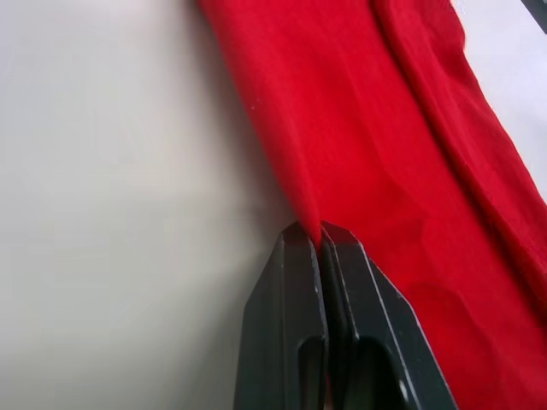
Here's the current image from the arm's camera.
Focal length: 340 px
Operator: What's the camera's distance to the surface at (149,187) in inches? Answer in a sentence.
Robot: Seen from the camera, the surface at (149,187) lies at a depth of 3.4 in.
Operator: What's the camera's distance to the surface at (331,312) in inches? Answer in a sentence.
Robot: Seen from the camera, the surface at (331,312) lies at a depth of 2.5 in.
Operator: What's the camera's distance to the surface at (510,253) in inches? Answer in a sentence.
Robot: Seen from the camera, the surface at (510,253) lies at a depth of 5.7 in.
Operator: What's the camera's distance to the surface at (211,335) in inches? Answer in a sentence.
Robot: Seen from the camera, the surface at (211,335) lies at a depth of 3.1 in.
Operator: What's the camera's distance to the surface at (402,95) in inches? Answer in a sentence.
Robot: Seen from the camera, the surface at (402,95) lies at a depth of 6.2 in.
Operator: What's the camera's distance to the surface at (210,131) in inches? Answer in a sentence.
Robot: Seen from the camera, the surface at (210,131) lies at a depth of 3.9 in.
